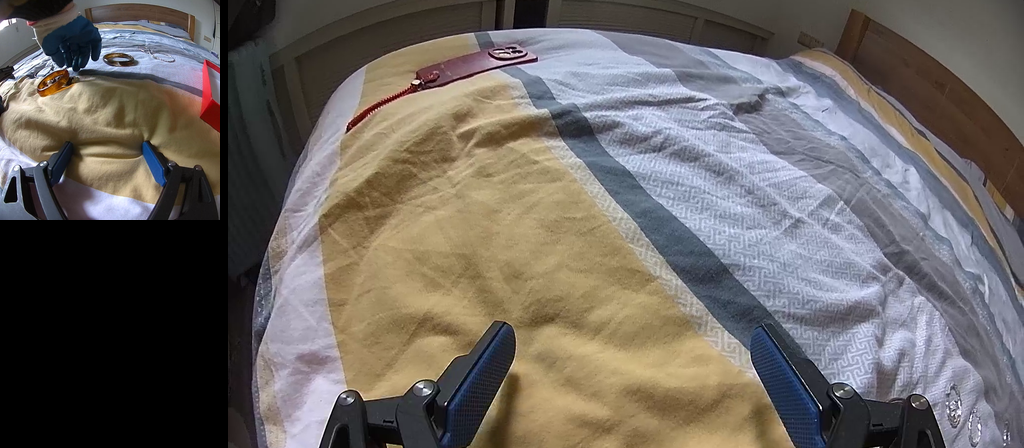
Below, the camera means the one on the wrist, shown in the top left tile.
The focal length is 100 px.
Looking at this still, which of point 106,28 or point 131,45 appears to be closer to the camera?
point 131,45

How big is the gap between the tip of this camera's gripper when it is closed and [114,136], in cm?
2.7

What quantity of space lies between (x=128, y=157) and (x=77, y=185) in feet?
0.187

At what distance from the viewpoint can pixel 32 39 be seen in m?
0.954

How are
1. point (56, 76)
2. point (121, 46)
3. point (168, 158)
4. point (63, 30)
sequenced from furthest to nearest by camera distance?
1. point (121, 46)
2. point (56, 76)
3. point (63, 30)
4. point (168, 158)

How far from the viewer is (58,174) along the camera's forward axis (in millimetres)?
63

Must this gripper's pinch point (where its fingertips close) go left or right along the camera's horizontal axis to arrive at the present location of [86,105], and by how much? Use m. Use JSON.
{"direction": "left", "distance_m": 0.028}

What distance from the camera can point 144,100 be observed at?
0.430 feet

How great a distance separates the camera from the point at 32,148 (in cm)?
9.4

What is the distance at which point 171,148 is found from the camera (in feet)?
0.290

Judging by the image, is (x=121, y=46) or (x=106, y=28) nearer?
(x=121, y=46)

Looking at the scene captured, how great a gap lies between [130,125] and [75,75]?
152mm

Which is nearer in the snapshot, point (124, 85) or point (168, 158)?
point (168, 158)

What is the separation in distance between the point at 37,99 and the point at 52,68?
15.7 cm

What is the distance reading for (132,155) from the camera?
0.095 m

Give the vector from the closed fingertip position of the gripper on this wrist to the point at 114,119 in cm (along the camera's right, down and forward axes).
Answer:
(0.7, -3.0, -1.0)

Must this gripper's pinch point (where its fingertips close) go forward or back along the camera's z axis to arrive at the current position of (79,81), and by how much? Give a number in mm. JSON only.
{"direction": "forward", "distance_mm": 48}

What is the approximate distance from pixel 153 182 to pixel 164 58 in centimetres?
30.4

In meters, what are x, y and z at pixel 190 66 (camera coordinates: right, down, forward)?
(0.232, -0.126, 0.212)

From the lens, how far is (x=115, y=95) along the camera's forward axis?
139mm

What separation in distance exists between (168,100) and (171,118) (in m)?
0.033

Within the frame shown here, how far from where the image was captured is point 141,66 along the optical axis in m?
0.206

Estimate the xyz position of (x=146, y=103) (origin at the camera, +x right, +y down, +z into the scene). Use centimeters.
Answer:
(4.7, -0.8, 12.7)

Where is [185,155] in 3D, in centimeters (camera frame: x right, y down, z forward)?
(7.9, 4.6, 8.0)

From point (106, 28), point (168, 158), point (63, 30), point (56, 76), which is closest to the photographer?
point (168, 158)

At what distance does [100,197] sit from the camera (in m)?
0.066

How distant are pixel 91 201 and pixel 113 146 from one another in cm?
5.9
